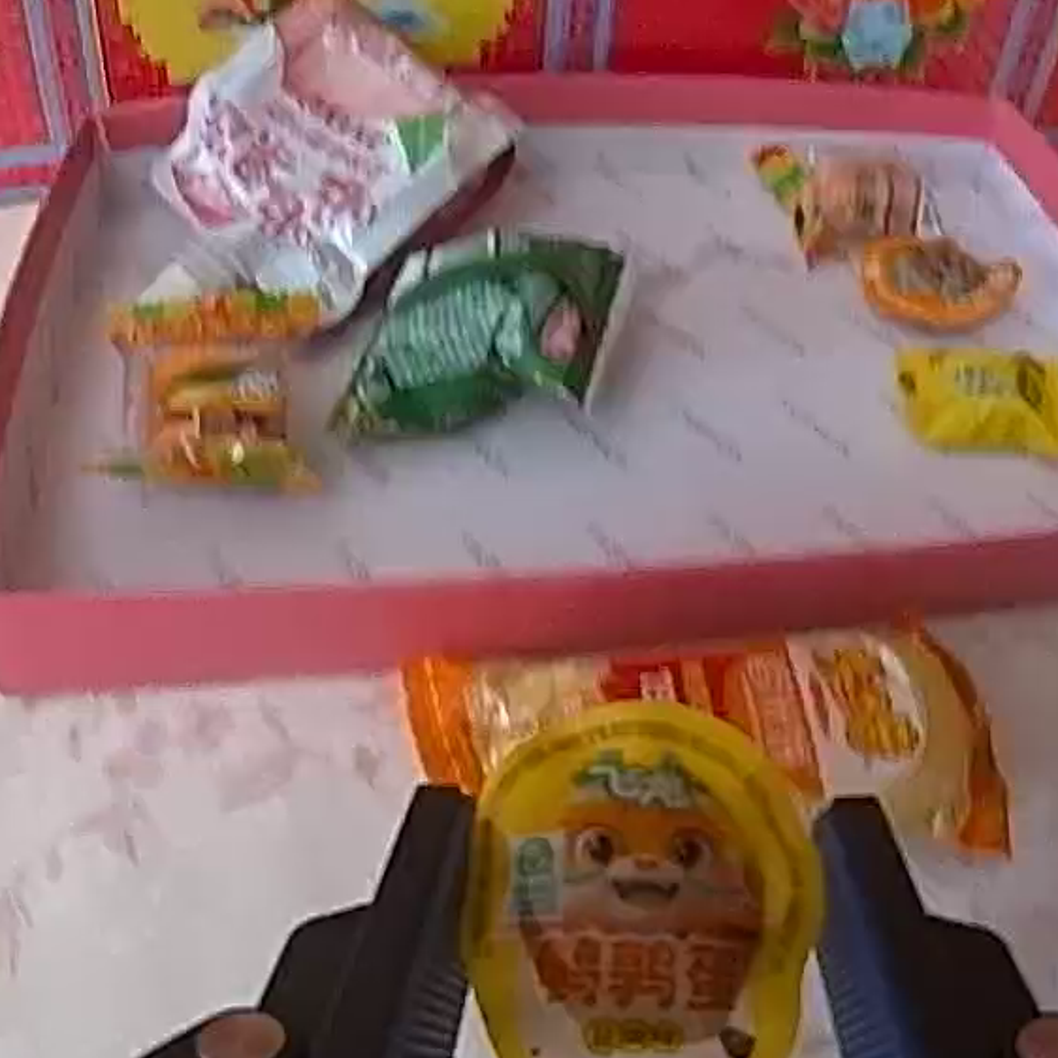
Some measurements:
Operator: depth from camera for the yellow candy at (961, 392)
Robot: 26.7 cm
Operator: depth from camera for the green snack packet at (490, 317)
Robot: 23.3 cm
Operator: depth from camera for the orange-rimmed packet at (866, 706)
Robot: 19.7 cm
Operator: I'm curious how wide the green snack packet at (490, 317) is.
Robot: 3.9 cm
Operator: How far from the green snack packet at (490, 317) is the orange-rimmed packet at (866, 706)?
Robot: 10.8 cm
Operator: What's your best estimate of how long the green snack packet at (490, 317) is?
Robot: 5.9 cm
